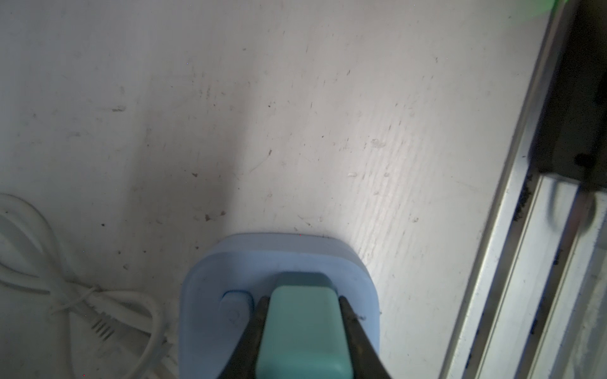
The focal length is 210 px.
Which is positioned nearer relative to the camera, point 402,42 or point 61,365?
point 402,42

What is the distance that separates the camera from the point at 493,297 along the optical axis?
12.1 cm

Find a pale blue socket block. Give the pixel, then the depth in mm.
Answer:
(210, 295), 94 mm

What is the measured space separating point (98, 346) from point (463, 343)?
0.219 m

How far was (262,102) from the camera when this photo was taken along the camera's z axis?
115 millimetres

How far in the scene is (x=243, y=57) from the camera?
0.371ft

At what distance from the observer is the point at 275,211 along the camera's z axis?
0.120m

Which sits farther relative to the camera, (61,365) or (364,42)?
(61,365)

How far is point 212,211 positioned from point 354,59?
0.109 meters

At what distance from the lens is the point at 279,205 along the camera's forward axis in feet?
0.393

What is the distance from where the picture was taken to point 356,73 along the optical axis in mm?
113

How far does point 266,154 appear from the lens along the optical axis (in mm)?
117

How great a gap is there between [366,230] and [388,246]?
15mm

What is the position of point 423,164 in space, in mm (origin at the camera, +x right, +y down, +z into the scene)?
(66, -10, 116)

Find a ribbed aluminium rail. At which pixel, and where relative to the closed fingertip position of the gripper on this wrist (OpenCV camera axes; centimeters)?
[512,230], offset (11.8, -2.7, 2.4)

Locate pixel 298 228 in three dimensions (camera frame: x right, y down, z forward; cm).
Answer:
(-0.2, 2.3, 12.0)

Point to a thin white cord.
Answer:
(29, 230)

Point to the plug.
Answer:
(303, 327)

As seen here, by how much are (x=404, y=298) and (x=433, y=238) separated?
0.120 ft

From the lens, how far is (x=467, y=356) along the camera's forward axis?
0.124 m
